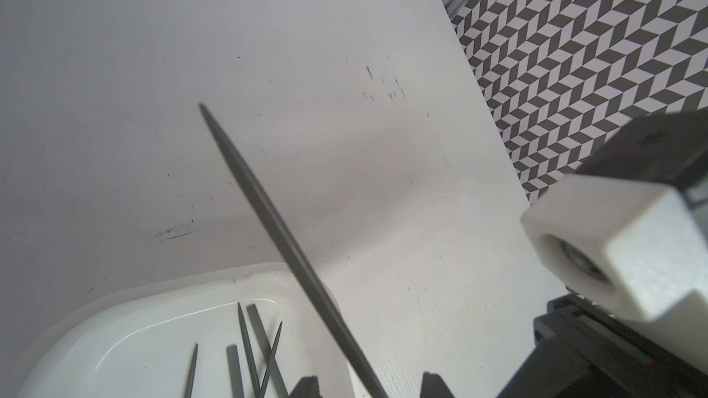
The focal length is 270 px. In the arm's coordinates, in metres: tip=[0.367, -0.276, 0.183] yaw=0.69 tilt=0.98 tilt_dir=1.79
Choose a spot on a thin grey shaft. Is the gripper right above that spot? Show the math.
Thin grey shaft: at (252, 310)
Going straight down, the gripper lands at: (237, 350)
Error right in the picture ≈ 0.008 m
Error up in the picture ≈ 0.030 m
Picture right, in the arm's axes = (cos(yaw), sin(yaw)) = (cos(0.69), sin(0.69)) = (0.771, 0.637)
Picture up, in the arm's axes = (-sin(yaw), cos(yaw)) = (-0.637, 0.771)
Move = error right × picture right + error up × picture up = 0.008 × (0.771, 0.637) + 0.030 × (-0.637, 0.771) = (-0.013, 0.028) m
Target = tip + move = (0.367, -0.276) + (-0.013, 0.028) = (0.354, -0.248) m
Length of the move = √((-0.013)² + 0.028²) = 0.031 m
Lined up (within 0.02 m)? 0.031 ≥ 0.02, so no
